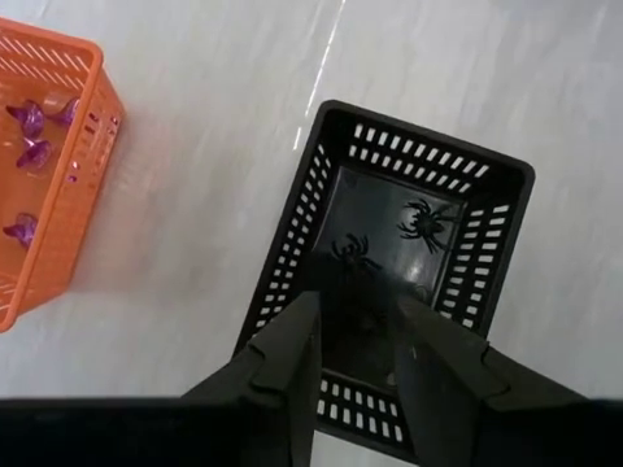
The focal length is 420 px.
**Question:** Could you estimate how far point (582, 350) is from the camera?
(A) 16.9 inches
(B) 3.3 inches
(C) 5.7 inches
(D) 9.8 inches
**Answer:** D

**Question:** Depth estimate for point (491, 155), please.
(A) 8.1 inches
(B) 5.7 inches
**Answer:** A

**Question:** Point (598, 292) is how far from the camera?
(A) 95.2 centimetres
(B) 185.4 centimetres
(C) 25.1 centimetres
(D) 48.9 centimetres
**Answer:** C

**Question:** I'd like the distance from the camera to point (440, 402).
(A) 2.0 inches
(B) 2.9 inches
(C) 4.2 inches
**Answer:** B

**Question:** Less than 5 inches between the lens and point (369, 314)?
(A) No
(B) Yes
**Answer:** A

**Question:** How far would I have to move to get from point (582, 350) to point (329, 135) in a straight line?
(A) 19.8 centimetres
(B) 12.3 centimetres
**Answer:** A

